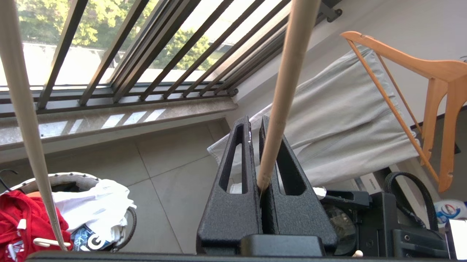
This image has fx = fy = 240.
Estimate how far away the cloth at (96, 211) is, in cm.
78.3
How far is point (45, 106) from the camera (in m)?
0.86
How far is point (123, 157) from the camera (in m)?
1.34
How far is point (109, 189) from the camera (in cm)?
84.1
